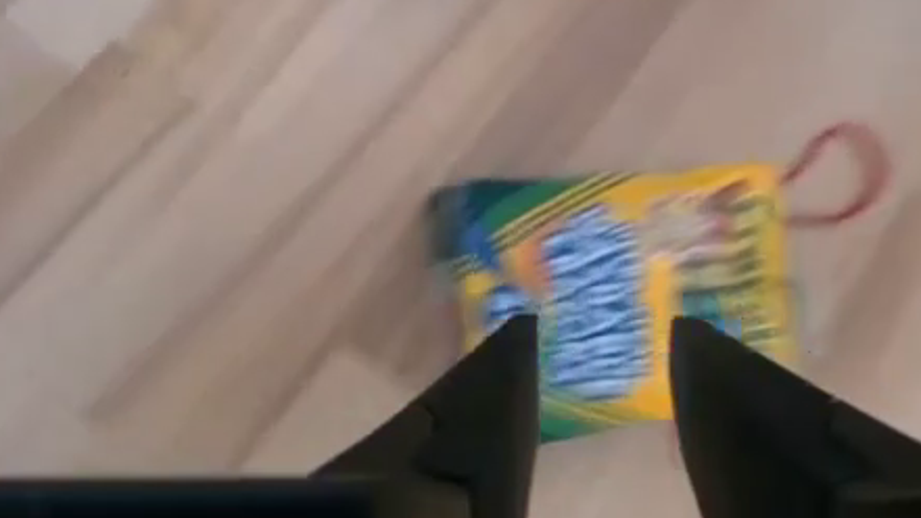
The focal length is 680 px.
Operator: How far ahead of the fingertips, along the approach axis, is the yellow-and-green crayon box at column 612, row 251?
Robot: 7.8 centimeters
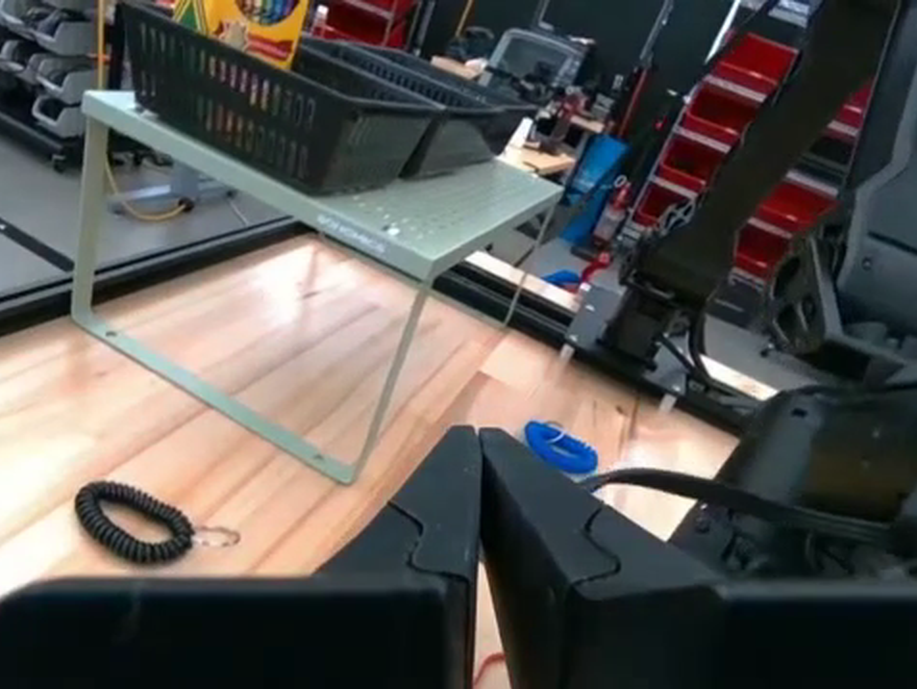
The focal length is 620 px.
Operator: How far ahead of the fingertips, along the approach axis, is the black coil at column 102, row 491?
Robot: 16.4 centimeters
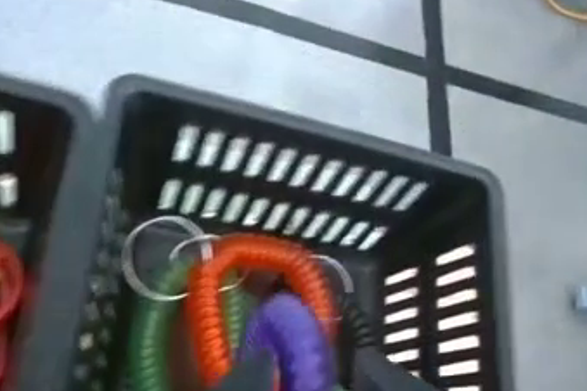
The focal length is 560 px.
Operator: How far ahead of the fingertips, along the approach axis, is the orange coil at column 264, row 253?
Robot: 6.4 centimeters
